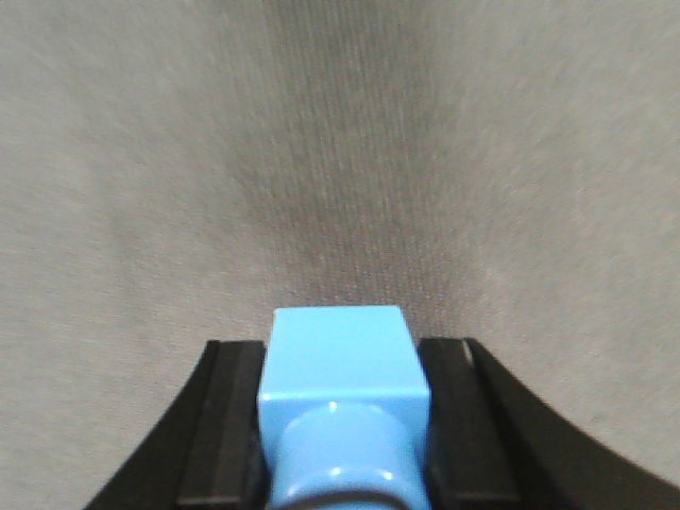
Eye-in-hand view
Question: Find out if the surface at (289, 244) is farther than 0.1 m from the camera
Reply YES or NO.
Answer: YES

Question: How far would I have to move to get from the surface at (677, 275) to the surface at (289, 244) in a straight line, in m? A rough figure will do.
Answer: around 0.14 m

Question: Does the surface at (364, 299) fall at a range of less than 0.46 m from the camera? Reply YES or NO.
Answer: YES

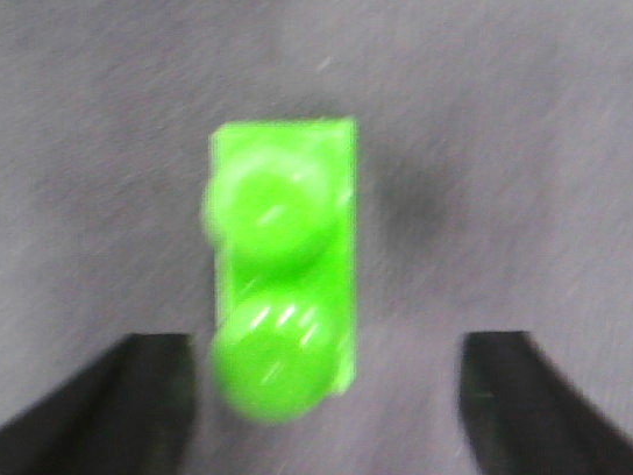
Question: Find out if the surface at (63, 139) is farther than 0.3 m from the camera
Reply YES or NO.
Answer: NO

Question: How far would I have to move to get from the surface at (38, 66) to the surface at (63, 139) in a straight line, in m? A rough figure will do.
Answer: around 0.02 m

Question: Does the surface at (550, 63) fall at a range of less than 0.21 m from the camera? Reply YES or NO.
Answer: YES

